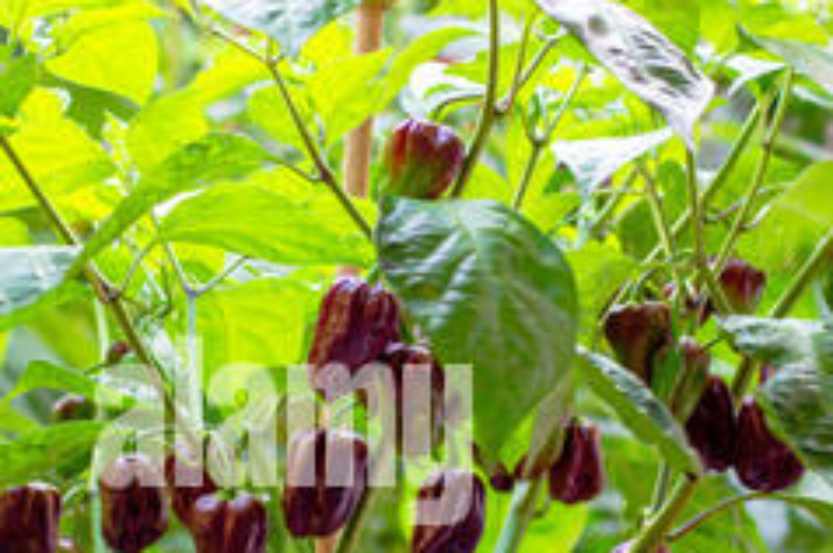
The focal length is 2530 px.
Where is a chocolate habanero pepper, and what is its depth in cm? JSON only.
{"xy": [351, 334], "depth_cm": 91.9}
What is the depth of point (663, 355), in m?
0.96
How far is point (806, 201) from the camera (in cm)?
99.9
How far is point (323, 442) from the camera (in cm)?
91.4
